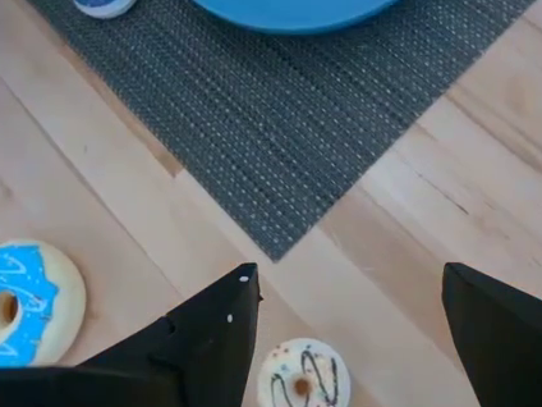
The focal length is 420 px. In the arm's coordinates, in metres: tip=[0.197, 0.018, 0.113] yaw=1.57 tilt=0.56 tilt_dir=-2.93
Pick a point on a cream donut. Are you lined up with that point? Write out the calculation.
Cream donut: at (303, 379)
Spot straight below the gripper: (360, 284)
Error right in the image ≈ -0.031 m
Error up in the image ≈ -0.051 m
Image right, in the arm's axes = (cos(yaw), sin(yaw)) = (cos(1.57), sin(1.57)) = (0.001, 1.000)
Image up, in the arm's axes = (-sin(yaw), cos(yaw)) = (-1.000, 0.001)
Move = error right · image right + error up · image up = -0.031 · (0.001, 1.000) + (-0.051) · (-1.000, 0.001) = (0.051, -0.031) m
Goal = tip + move = (0.197, 0.018) + (0.051, -0.031) = (0.248, -0.013) m
Length of the move = √(0.051² + (-0.031)²) = 0.060 m
Lined up (within 0.02 m)? 0.060 ≥ 0.02, so no
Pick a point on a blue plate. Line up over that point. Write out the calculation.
Blue plate: at (280, 4)
Spot straight below the gripper: (360, 284)
Error right in the image ≈ -0.047 m
Error up in the image ≈ 0.176 m
Image right, in the arm's axes = (cos(yaw), sin(yaw)) = (cos(1.57), sin(1.57)) = (0.001, 1.000)
Image up, in the arm's axes = (-sin(yaw), cos(yaw)) = (-1.000, 0.001)
Move = error right · image right + error up · image up = -0.047 · (0.001, 1.000) + 0.176 · (-1.000, 0.001) = (-0.176, -0.047) m
Goal = tip + move = (0.197, 0.018) + (-0.176, -0.047) = (0.021, -0.029) m
Length of the move = √((-0.176)² + (-0.047)²) = 0.182 m
Already lined up (within 0.02 m)? 0.182 ≥ 0.02, so no
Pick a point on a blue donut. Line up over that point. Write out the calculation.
Blue donut: at (5, 268)
Spot straight below the gripper: (360, 284)
Error right in the image ≈ -0.202 m
Error up in the image ≈ 0.008 m
Image right, in the arm's axes = (cos(yaw), sin(yaw)) = (cos(1.57), sin(1.57)) = (0.001, 1.000)
Image up, in the arm's axes = (-sin(yaw), cos(yaw)) = (-1.000, 0.001)
Move = error right · image right + error up · image up = -0.202 · (0.001, 1.000) + 0.008 · (-1.000, 0.001) = (-0.008, -0.202) m
Goal = tip + move = (0.197, 0.018) + (-0.008, -0.202) = (0.189, -0.184) m
Length of the move = √((-0.008)² + (-0.202)²) = 0.202 m
Already lined up (within 0.02 m)? 0.202 ≥ 0.02, so no
